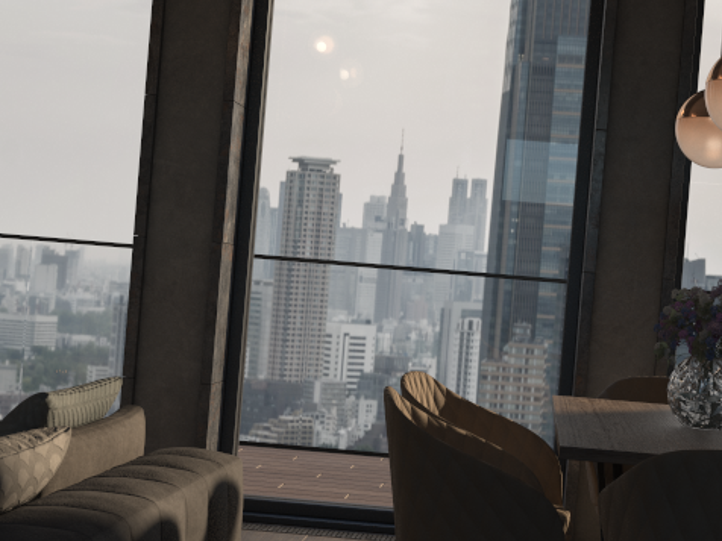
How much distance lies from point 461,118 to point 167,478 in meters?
3.07

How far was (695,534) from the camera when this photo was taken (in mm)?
2457

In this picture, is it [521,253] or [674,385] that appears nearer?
[674,385]

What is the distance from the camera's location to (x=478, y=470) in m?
3.05

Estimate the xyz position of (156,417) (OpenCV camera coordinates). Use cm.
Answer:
(-86, 63, 581)

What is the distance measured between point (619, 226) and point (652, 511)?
3191 millimetres

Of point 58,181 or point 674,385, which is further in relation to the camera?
point 58,181

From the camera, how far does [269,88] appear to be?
6.05m

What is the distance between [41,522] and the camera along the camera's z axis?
102 inches

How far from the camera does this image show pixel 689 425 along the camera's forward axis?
139 inches

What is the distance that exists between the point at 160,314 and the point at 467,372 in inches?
53.2

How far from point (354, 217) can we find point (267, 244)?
1.33ft

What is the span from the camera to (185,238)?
5811mm

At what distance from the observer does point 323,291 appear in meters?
6.00

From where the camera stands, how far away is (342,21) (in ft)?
19.7

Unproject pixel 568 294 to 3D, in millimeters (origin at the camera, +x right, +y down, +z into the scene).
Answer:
(908, 106, 5820)

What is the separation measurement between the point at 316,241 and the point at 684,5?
190 cm

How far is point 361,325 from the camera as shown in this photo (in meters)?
5.98

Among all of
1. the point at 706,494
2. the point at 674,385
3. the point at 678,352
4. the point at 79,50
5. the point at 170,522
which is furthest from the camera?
the point at 79,50

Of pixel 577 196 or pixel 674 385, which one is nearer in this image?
pixel 674 385

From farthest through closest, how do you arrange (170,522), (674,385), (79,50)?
(79,50) > (674,385) > (170,522)

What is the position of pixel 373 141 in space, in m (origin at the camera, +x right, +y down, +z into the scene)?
(0.06, -0.57, 5.98)

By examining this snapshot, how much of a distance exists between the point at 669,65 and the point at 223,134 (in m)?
1.90
